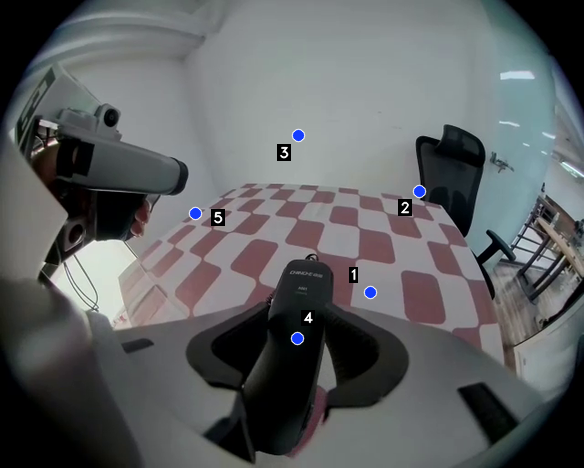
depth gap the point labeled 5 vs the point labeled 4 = 13.3 inches.
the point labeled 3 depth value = 32.5 inches.
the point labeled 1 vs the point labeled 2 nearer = The point labeled 1.
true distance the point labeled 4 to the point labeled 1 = 5.0 inches.
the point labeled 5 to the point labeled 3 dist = 32.1 inches.
